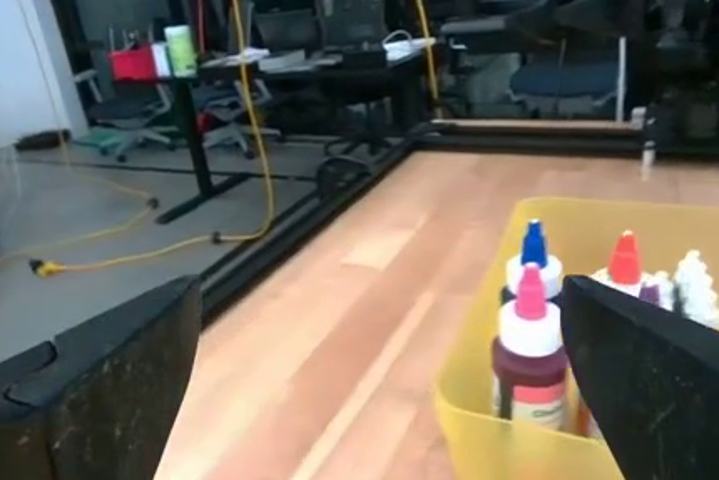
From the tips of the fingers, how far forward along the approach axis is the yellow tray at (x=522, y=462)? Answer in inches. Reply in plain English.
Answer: Along where the gripper points, the separation between its tips and the yellow tray at (x=522, y=462) is 3.5 inches.
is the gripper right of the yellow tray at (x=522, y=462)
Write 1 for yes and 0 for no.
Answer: 0
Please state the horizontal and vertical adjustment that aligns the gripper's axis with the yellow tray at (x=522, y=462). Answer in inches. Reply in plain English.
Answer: The in-plane displacement from the gripper axis to the yellow tray at (x=522, y=462) amounts to 2.8 inches to the right and 5.2 inches down.
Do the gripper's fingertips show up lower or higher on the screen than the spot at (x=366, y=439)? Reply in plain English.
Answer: The gripper's fingertips are higher in the frame.
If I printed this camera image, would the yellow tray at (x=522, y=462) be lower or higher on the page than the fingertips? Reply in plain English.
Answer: In the camera image, the yellow tray at (x=522, y=462) appears lower than the fingertips.
